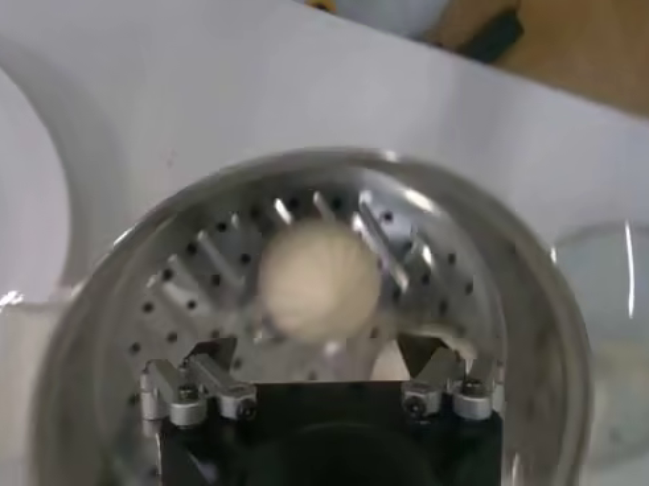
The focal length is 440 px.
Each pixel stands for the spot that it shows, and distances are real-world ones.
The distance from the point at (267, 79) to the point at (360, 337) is 251 millimeters.
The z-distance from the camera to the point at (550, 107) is 456 millimeters.
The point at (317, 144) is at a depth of 420 millimeters.
